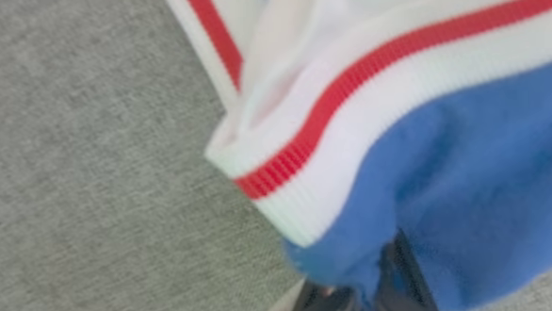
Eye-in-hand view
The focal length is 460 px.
What depth would a depth sensor at the camera report for point (x=186, y=15)?
Options: 20.9 cm | 9.7 cm | 45.0 cm
9.7 cm
Between point (x=344, y=96) and point (x=98, y=297), which is further from where the shot was taken?
Options: point (x=98, y=297) | point (x=344, y=96)
point (x=98, y=297)
Guess how far point (x=466, y=137) is from the lens.
Options: 12.6 cm | 18.0 cm | 8.8 cm | 6.1 cm
8.8 cm
